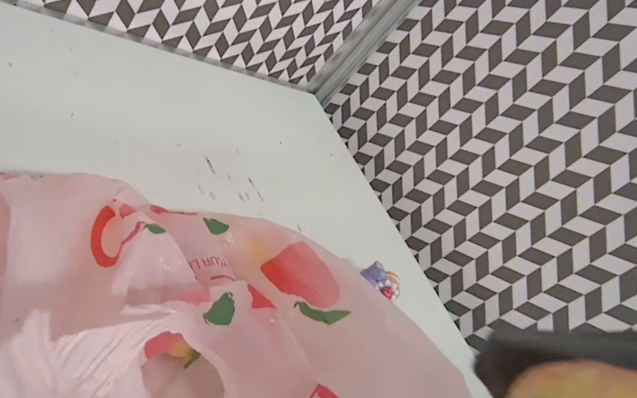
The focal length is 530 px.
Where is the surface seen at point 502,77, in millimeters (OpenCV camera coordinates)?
(218, -140, 734)

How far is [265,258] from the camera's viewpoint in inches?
13.25

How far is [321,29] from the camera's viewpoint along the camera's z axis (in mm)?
766

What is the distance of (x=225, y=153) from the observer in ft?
1.806

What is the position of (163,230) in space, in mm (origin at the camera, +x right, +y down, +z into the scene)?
(-85, 17, 280)

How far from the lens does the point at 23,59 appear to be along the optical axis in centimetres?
40.5

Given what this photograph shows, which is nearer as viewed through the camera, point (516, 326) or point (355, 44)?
point (516, 326)

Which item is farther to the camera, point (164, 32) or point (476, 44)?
point (476, 44)

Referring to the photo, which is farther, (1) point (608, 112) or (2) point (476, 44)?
(2) point (476, 44)

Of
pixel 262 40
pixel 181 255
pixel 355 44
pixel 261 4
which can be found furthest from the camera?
pixel 355 44

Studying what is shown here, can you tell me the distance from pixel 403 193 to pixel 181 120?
380mm

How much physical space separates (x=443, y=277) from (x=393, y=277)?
228mm

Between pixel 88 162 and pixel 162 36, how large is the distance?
258 mm

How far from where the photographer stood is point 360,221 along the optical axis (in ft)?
2.230

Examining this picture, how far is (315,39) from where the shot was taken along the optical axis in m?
0.775

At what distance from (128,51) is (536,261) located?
20.72 inches

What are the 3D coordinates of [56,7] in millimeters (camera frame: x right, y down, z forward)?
(-259, -178, 499)

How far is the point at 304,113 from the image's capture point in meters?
0.746

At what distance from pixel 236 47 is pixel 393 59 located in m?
0.237

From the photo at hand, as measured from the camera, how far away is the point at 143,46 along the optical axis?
55.1 cm

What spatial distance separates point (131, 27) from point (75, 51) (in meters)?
0.121

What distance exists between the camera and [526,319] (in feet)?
2.342

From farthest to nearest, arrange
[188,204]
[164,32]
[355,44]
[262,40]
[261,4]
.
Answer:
[355,44], [262,40], [261,4], [164,32], [188,204]
